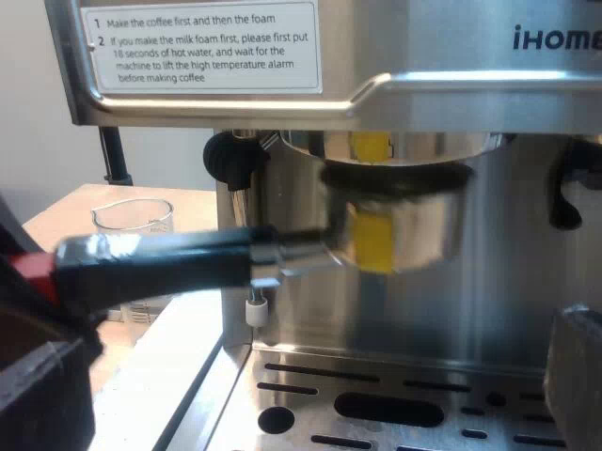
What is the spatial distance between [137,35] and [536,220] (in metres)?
0.205

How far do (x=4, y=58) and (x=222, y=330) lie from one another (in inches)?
39.76

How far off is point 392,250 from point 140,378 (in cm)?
19.1

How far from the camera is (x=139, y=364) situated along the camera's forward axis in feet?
1.146

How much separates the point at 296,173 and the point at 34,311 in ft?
0.476

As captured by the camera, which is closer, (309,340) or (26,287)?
(26,287)

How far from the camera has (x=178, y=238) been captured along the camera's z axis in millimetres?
230

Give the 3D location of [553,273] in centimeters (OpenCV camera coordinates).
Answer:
(12.4, 1.9, 29.3)

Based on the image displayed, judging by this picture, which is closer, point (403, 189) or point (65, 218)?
point (403, 189)

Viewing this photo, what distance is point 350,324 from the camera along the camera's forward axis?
0.331 m

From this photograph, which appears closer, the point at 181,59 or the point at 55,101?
the point at 181,59

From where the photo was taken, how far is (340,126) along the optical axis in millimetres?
168

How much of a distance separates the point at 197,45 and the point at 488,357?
238 millimetres

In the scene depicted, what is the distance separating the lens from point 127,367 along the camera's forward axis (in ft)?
1.135

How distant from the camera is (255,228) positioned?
239mm

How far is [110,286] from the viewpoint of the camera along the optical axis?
0.705ft

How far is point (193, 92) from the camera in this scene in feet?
0.565

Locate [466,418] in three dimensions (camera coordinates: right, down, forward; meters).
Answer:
(0.079, 0.092, 0.292)

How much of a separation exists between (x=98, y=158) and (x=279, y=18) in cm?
111.0

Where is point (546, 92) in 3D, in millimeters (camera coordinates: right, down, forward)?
(63, -38, 153)

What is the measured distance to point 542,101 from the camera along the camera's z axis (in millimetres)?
155

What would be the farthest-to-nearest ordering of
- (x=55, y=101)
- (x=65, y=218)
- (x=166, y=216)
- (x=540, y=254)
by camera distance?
(x=55, y=101) > (x=65, y=218) > (x=166, y=216) > (x=540, y=254)

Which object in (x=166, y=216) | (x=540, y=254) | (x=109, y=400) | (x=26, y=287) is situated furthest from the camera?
(x=166, y=216)
